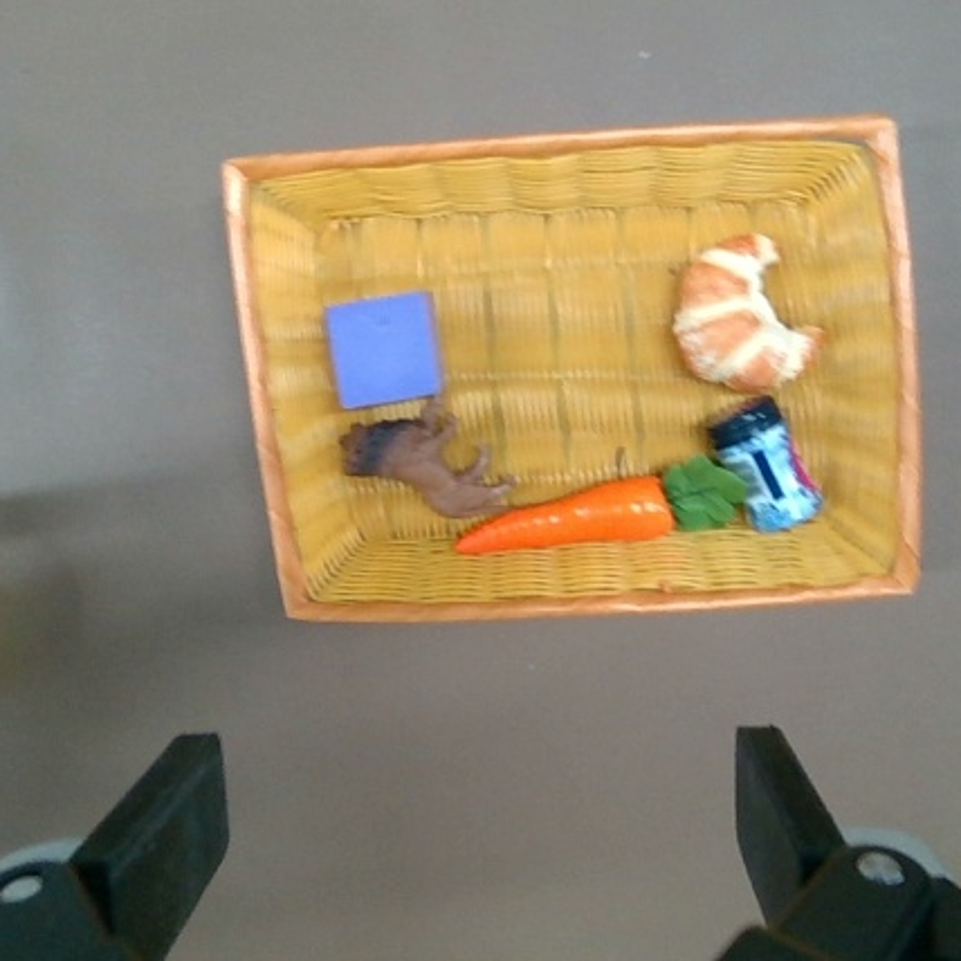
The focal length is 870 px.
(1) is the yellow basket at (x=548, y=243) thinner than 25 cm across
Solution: Nope.
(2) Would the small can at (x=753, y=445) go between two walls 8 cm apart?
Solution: Yep.
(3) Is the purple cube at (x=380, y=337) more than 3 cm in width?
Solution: Yep.
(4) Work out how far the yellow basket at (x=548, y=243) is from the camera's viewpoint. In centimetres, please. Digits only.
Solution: 56.3
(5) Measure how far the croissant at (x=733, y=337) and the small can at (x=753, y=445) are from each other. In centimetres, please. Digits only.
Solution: 6.7
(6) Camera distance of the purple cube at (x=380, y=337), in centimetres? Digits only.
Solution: 51.5
